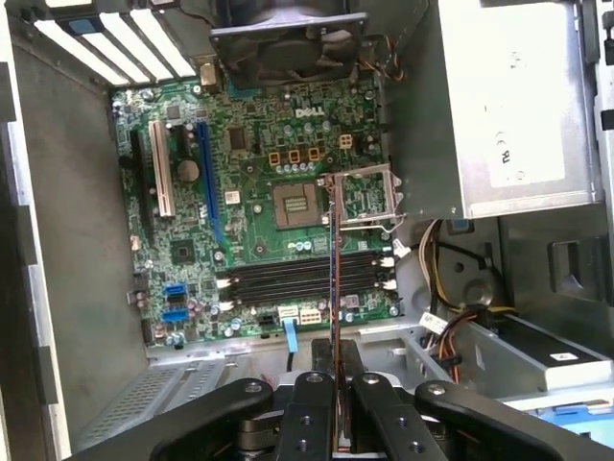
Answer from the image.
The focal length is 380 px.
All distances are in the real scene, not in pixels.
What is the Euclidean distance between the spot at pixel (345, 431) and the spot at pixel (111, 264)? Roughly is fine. 27 centimeters
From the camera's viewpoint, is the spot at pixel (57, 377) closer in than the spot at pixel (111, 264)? Yes
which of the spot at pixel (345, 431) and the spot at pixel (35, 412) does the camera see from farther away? The spot at pixel (35, 412)
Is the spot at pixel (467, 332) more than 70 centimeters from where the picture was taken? No
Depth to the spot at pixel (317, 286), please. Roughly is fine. 35 centimeters
